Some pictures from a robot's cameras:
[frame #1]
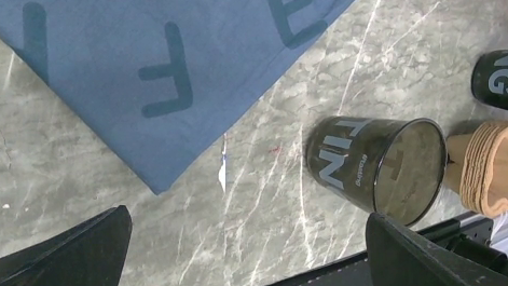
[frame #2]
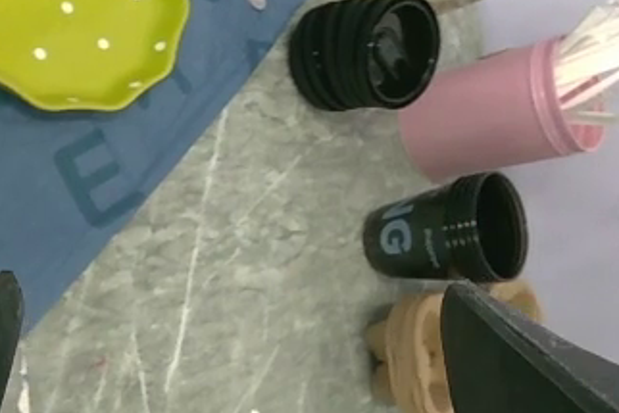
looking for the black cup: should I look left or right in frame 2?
Right
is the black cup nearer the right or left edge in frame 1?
Right
